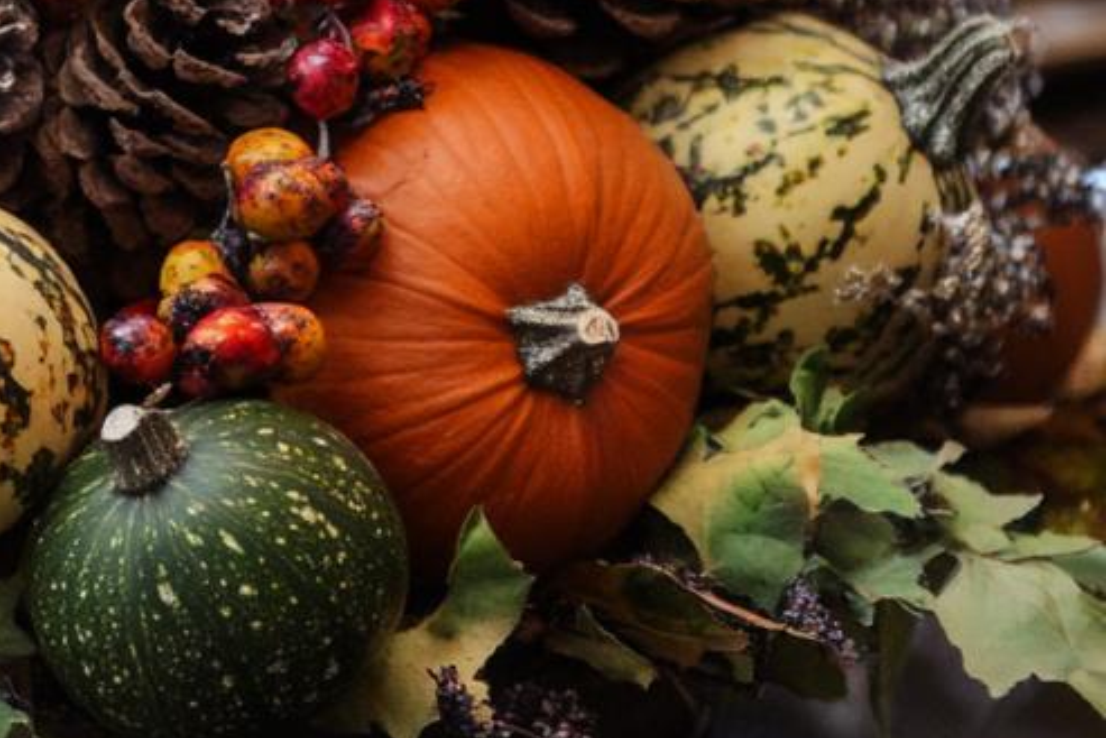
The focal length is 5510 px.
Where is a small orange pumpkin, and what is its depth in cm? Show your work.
Location: (517, 312)
Endpoints: (517, 59), (523, 559)
Apparent span = √((523 − 517)² + (559 − 59)²) = 500 px
Physical span ≈ 9.9 cm
Distance from the camera = focal length × physical span / apparent span = 5510 × 9.9 / 500 = 109.1 cm
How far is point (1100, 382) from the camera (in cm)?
121.3
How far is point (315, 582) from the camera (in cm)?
102.7
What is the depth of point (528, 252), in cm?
108.4
